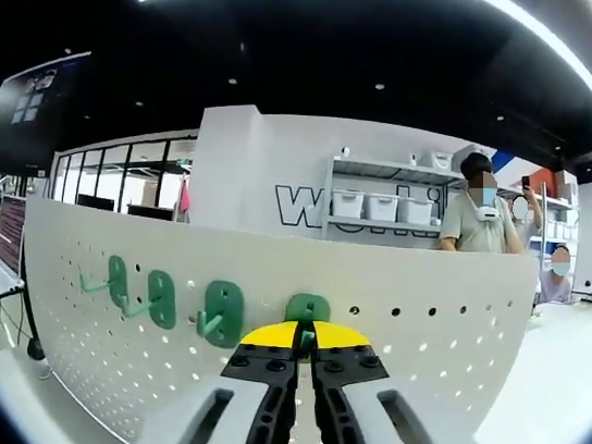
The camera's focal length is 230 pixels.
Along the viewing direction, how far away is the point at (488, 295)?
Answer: 4.5 inches
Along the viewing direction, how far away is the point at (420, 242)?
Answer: 99.2 inches
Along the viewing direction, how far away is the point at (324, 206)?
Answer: 77.7 inches
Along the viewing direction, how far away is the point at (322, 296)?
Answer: 5.0 inches
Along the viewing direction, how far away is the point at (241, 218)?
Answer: 101.9 inches
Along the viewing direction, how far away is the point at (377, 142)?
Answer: 103.0 inches
